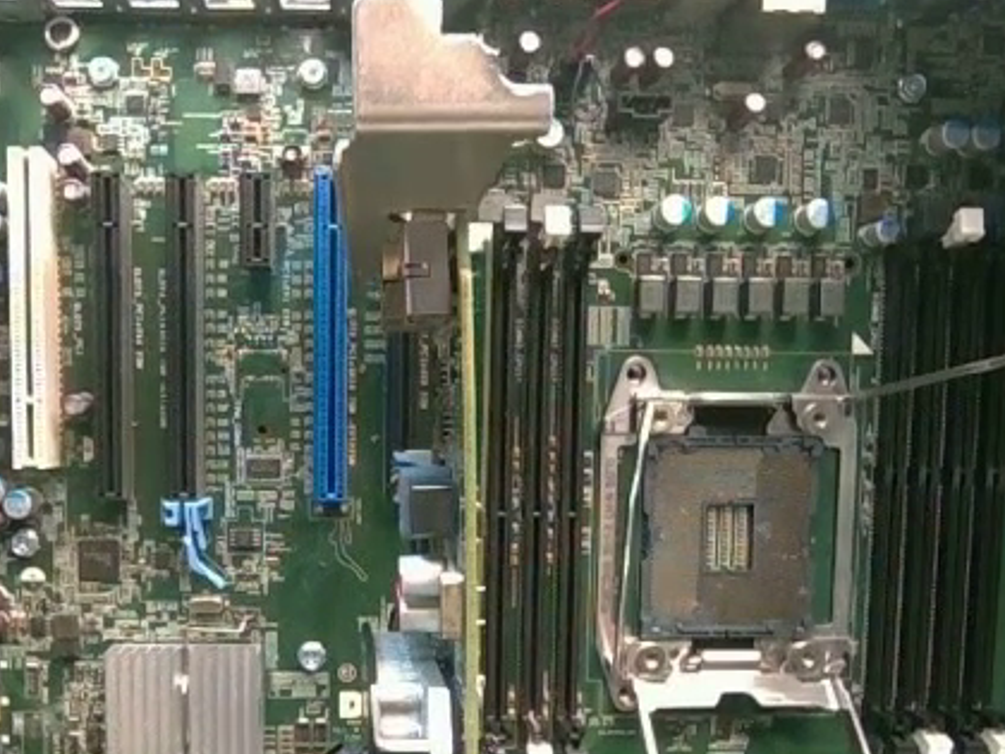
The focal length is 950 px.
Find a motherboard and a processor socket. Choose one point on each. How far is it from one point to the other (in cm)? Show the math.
Motherboard: pixel (204, 609), depth ≈ 27.2 cm
Processor socket: pixel (723, 527), depth ≈ 27.4 cm
Offset across the image ≈ 15.3 cm
Depth offset = 27.4 − 27.2 = 0.2 cm
Distance = √(offset across the image² + depth offset²) = √(15.3² + 0.2²) = 15.3 cm
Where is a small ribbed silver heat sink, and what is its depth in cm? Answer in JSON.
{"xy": [180, 714], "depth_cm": 27.1}
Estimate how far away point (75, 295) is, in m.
0.27
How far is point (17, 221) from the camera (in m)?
0.25
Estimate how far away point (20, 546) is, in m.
0.27
